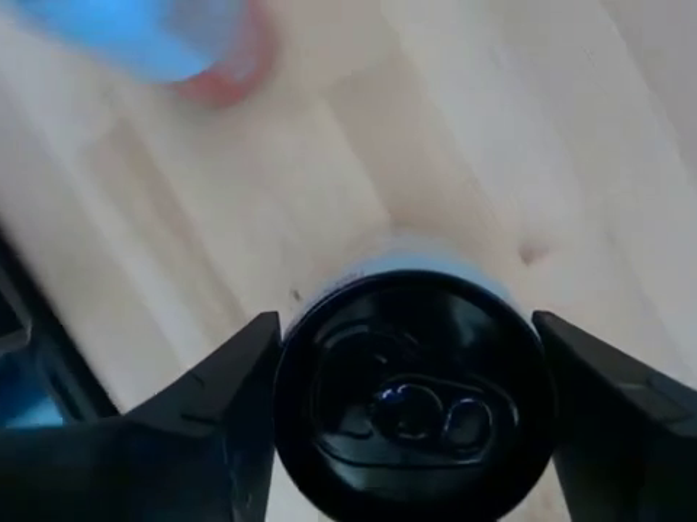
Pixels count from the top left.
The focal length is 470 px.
What's the distance from my viewpoint to pixel (503, 447)? No need to be exact. Don't use digits.

Ninety-one millimetres.

How long would a straight line from pixel (542, 224) to pixel (678, 496) be? No need to be exact. Don't use digits.

One hundred ninety-seven millimetres.

What's the range from the camera to pixel (652, 202)? No need to be exact. Don't use digits.

Two hundred thirty-five millimetres.

How much distance separates the camera from pixel (275, 57)? No need to be exact. Don't use digits.

Two hundred forty-three millimetres.

Of the two, pixel (678, 496) and pixel (542, 224), which one is farther back?

Pixel (542, 224).

In the actual world, pixel (407, 405) is how far from pixel (503, 447)? No need to be exact. Don't use digits.

Twenty millimetres.

